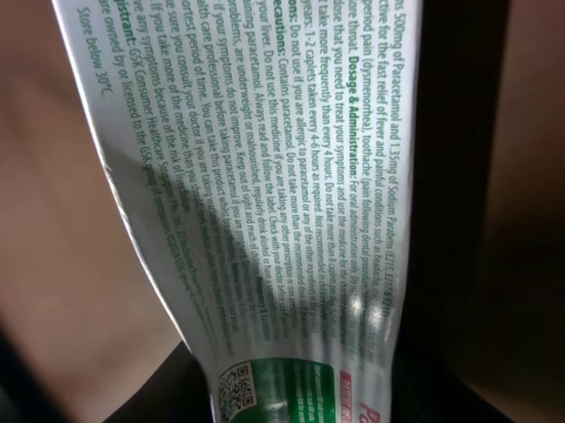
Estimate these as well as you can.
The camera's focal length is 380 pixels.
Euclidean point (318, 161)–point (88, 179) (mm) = 111
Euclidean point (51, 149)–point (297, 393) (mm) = 130
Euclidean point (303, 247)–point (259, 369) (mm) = 27
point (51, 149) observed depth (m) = 0.15
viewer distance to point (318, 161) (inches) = 2
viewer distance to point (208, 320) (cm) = 7
